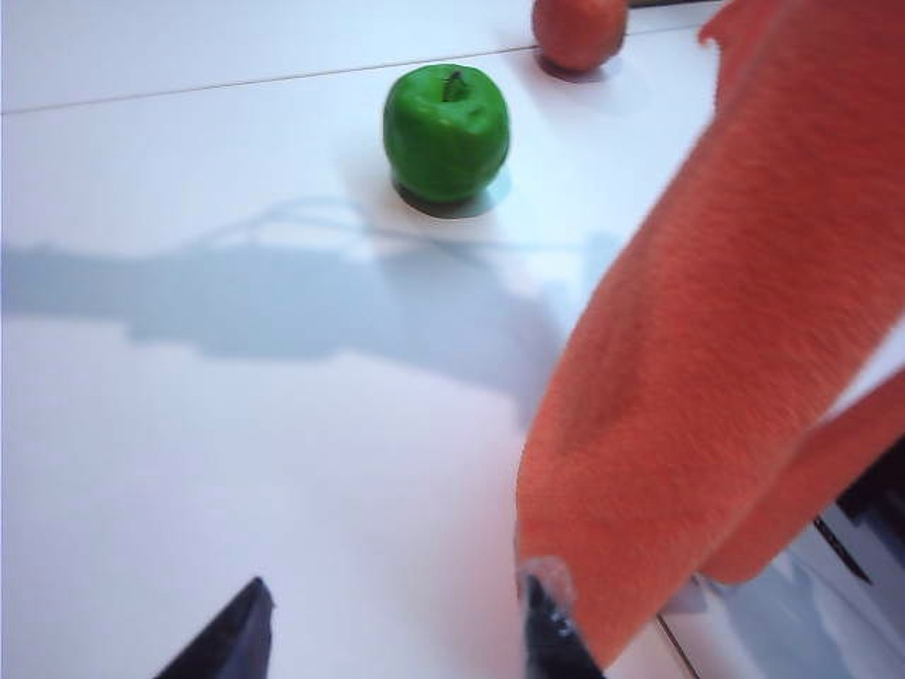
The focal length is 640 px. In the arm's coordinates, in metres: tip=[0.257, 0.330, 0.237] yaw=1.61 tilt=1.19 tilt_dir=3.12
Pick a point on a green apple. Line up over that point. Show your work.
Green apple: pixel (444, 129)
Spot straight below the gripper: below the picture
Gap right in the picture ≈ 0.012 m
Gap up in the picture ≈ 0.290 m
Picture right, in the arm's axes = (cos(yaw), sin(yaw)) = (cos(1.61), sin(1.61)) = (-0.039, 0.999)
Picture up, in the arm's axes = (-sin(yaw), cos(yaw)) = (-0.999, -0.039)
Move = gap right · picture right + gap up · picture up = 0.012 · (-0.039, 0.999) + 0.290 · (-0.999, -0.039) = (-0.290, 0.001) m
Goal = tip + move = (0.257, 0.330) + (-0.290, 0.001) = (-0.033, 0.331) m
Distance to move = √((-0.290)² + 0.001²) = 0.290 m
Lined up before moving (within 0.02 m)? 0.290 ≥ 0.02, so no
